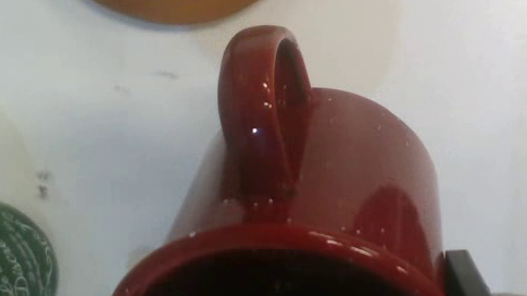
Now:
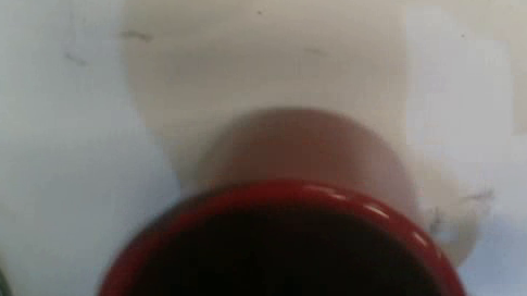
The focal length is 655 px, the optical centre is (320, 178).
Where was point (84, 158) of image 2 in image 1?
[122, 161]
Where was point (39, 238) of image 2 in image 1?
[83, 221]
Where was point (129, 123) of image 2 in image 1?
[157, 136]
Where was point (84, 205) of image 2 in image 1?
[119, 196]
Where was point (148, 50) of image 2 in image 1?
[175, 85]
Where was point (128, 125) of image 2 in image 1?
[156, 138]
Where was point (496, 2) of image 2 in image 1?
[419, 61]
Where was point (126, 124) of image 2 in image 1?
[155, 137]
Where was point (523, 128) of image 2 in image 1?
[440, 151]
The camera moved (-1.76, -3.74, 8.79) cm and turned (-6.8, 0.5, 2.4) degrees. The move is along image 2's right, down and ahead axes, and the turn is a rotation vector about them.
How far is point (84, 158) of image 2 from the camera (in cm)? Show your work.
Match in image 1: (122, 161)
Lens distortion: small
Corrected for the turn = (122, 161) rotated by (6.8, -0.5, -2.4) degrees = (112, 91)
Parallax in y = 91 - 158 = -67 px
Pixels from centre = 91 - 178 = -87 px
Depth = (focal length * move down - pixels from centre * move ahead) / parallax = (655 * (-3.74) - (-87) * 8.79) / (-67) = (-2449.7 - (-764.73)) / (-67) = -1684.97 / (-67) = 25.1 cm
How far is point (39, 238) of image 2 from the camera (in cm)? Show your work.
Match in image 1: (83, 221)
Lens distortion: small
Corrected for the turn = (83, 221) rotated by (6.8, -0.5, -2.4) degrees = (77, 153)
Parallax in y = 153 - 238 = -85 px
Pixels from centre = 153 - 178 = -25 px
Depth = (focal length * move down - pixels from centre * move ahead) / parallax = (655 * (-3.74) - (-25) * 8.79) / (-85) = (-2449.7 - (-219.75)) / (-85) = -2229.95 / (-85) = 26.2 cm
